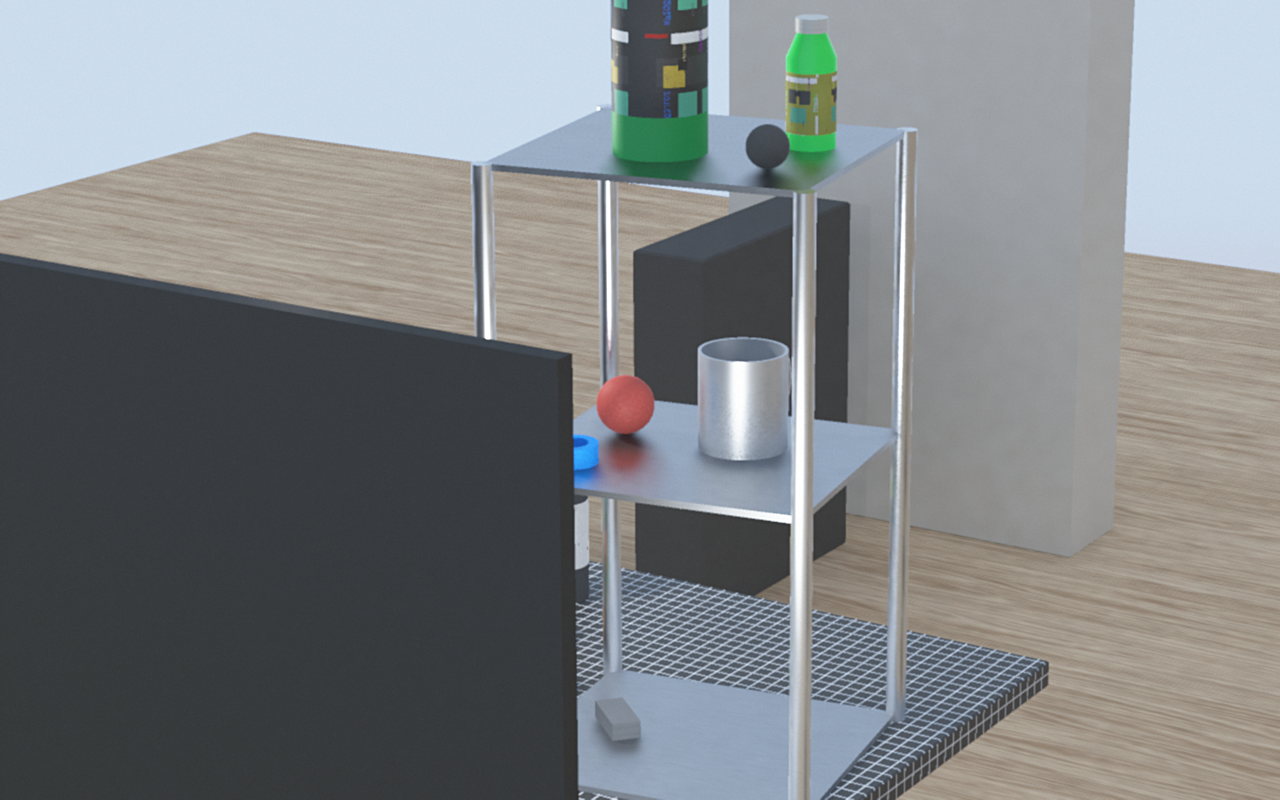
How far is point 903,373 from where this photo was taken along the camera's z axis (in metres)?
2.85

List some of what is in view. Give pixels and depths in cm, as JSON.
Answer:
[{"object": "bottle", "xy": [811, 86], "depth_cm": 267.6}, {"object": "mug", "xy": [743, 398], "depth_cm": 276.7}]

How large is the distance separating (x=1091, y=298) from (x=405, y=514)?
318.9 centimetres

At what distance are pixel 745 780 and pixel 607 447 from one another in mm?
342

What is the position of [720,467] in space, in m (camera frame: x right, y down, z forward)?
(0.075, 0.063, 2.764)

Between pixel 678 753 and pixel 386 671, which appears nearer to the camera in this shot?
pixel 386 671

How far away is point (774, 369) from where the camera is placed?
276.9 centimetres

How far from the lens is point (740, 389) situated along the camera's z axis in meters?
2.76

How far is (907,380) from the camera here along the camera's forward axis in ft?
9.34

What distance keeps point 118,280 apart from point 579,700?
77.6 centimetres

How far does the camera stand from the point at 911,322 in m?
2.83

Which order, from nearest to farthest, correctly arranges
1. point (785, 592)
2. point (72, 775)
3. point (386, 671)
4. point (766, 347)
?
point (386, 671), point (72, 775), point (766, 347), point (785, 592)

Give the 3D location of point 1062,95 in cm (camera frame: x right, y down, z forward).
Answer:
(74.6, -53.8, 521.9)

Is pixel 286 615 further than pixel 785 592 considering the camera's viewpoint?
No

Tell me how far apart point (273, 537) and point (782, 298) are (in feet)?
9.31

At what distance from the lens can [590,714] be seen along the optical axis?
9.708ft

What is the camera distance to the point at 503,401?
7.372ft

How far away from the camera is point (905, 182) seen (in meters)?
2.79
